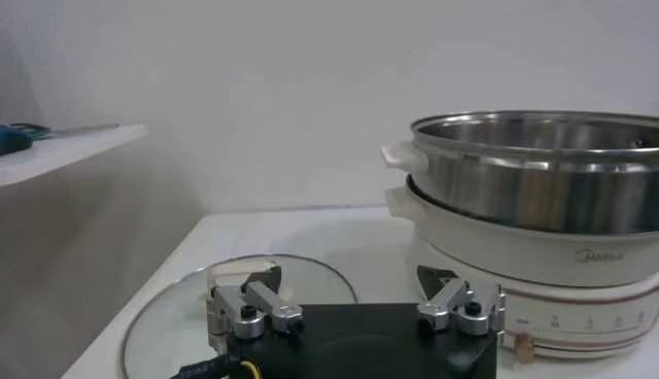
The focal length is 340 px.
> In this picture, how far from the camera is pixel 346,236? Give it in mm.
Relative to the camera, pixel 346,236 sits at a depth of 631 mm.
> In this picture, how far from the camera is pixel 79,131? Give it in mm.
Relative to the camera, pixel 79,131 sits at a depth of 571 mm.
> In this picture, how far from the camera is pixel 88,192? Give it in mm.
Relative to the camera, pixel 88,192 sits at a depth of 747 mm.
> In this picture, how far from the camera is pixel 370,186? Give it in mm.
Relative to the camera, pixel 370,186 sits at a depth of 752 mm.
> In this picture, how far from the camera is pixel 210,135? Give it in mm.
Relative to the camera, pixel 210,135 sits at a depth of 709 mm.
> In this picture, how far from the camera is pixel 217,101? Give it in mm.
Relative to the camera, pixel 217,101 sits at a depth of 685 mm.
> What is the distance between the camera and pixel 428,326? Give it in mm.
Pixel 428,326 appears at a camera distance of 148 mm.
